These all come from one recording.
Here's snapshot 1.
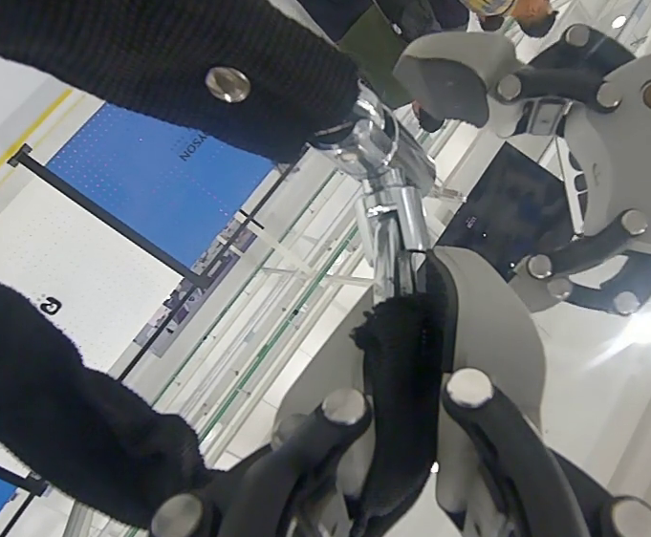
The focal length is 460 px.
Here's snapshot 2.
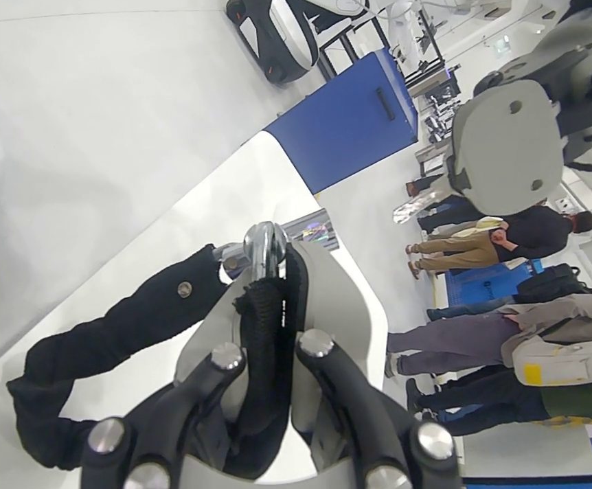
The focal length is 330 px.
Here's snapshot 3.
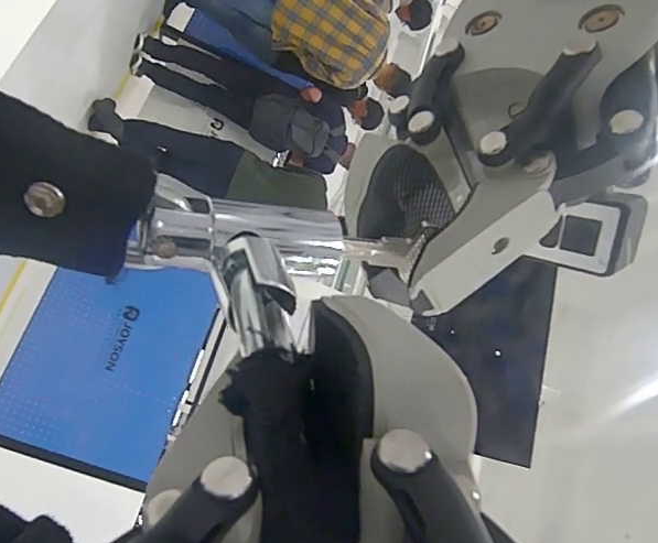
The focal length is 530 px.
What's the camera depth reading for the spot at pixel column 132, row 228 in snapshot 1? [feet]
9.0 ft

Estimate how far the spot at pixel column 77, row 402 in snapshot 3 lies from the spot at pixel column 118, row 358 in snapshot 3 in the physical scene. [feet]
1.1 ft

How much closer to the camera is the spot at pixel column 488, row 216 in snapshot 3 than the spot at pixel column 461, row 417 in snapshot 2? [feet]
7.4 ft

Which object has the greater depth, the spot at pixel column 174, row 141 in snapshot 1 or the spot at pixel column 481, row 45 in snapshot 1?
the spot at pixel column 174, row 141 in snapshot 1

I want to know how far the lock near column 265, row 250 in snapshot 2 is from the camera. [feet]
0.4 ft

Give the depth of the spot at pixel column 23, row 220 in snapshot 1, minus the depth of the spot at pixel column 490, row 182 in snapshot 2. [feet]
8.2 ft

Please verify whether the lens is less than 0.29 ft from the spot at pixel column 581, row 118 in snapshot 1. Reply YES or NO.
NO

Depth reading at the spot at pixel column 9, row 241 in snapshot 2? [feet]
2.5 ft

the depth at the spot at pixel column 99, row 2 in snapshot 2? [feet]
4.5 ft

